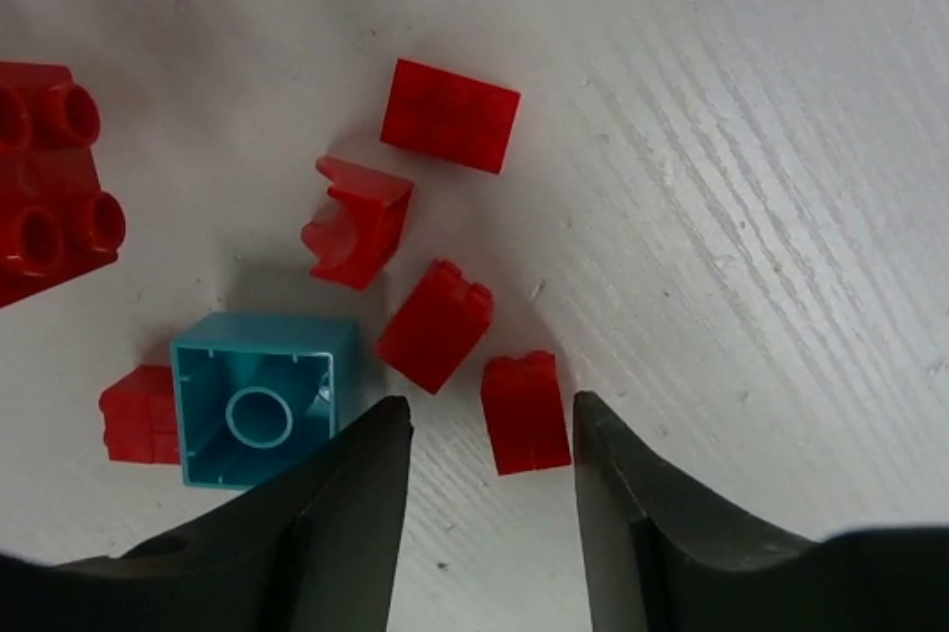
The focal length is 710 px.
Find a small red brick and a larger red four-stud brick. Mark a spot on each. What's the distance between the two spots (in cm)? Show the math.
Small red brick: pixel (525, 412), depth ≈ 14.6 cm
Larger red four-stud brick: pixel (20, 179), depth ≈ 9.4 cm
Offset in the image plane ≈ 7.9 cm
Depth offset = 14.6 - 9.4 = 5.2 cm
Distance = √(offset in the image plane² + depth offset²) = √(7.9² + 5.2²) = 9.5 cm
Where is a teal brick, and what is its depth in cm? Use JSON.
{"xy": [262, 403], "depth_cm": 14.2}
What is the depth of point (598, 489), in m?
0.104
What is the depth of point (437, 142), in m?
0.132
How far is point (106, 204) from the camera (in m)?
0.108
